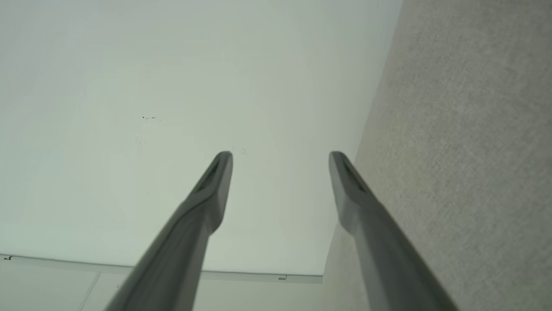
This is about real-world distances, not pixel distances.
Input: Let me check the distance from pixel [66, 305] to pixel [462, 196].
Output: approx. 1316 millimetres
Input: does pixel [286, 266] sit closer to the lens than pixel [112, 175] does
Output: no
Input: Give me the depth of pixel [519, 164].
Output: approx. 136 millimetres
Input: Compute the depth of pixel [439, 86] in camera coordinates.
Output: approx. 210 millimetres
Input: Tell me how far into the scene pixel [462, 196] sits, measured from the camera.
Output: approx. 179 millimetres
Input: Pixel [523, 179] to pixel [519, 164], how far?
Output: approx. 9 millimetres
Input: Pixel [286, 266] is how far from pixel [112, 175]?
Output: approx. 762 millimetres
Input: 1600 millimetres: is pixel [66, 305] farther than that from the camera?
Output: no
